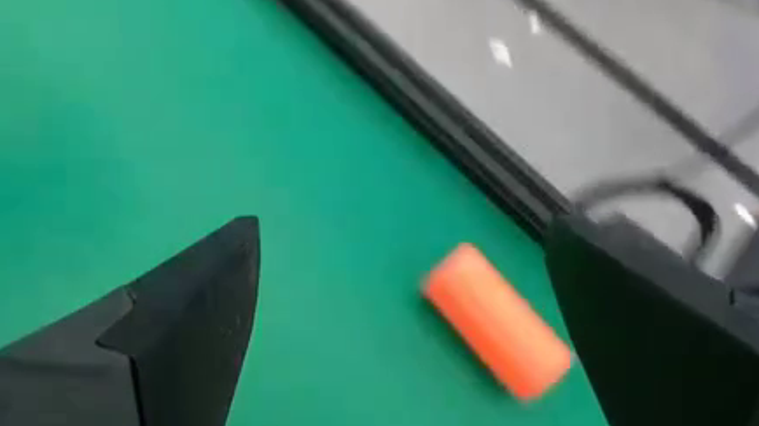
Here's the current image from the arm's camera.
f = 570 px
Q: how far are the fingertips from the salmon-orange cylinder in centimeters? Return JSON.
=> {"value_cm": 13.9}
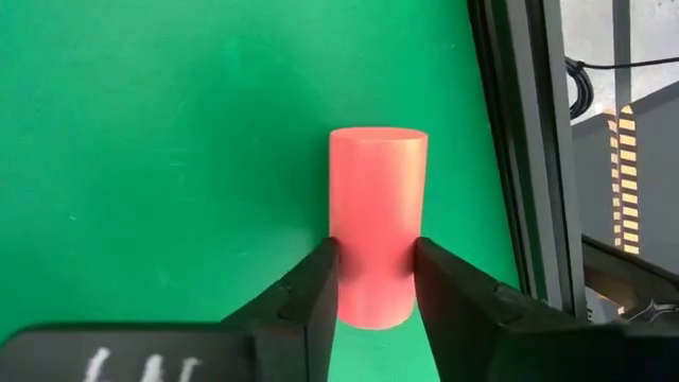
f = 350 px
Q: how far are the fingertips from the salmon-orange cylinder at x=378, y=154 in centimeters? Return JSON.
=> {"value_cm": 3.6}
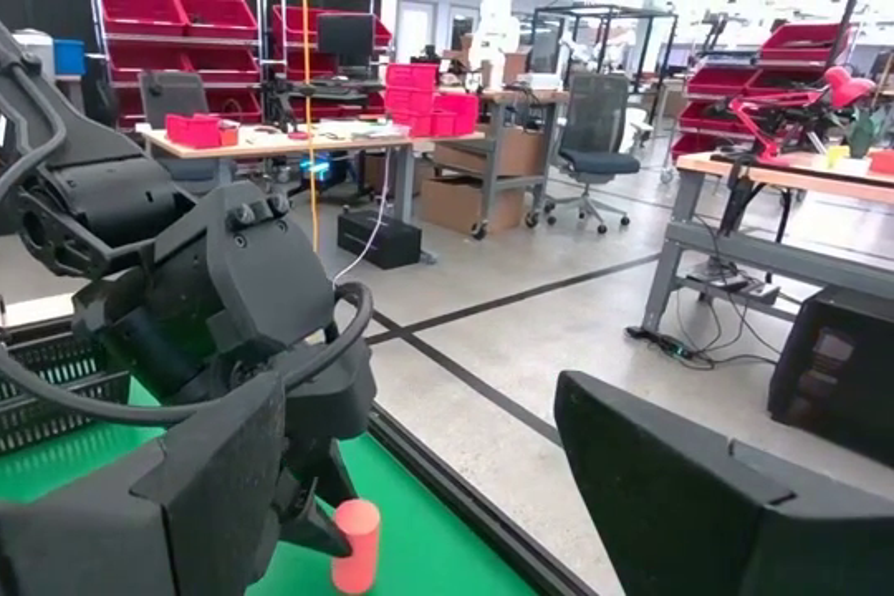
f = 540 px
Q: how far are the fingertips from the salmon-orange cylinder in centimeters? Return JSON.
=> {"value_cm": 27.4}
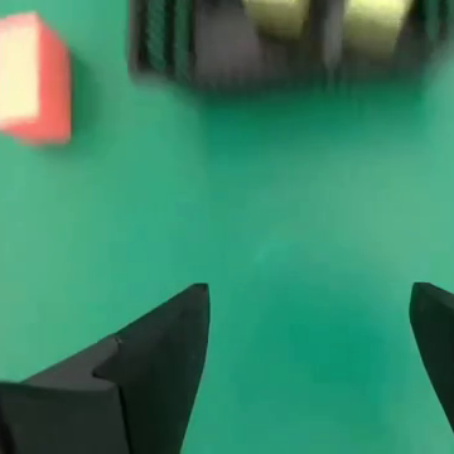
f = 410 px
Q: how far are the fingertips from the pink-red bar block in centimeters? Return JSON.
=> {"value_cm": 19.3}
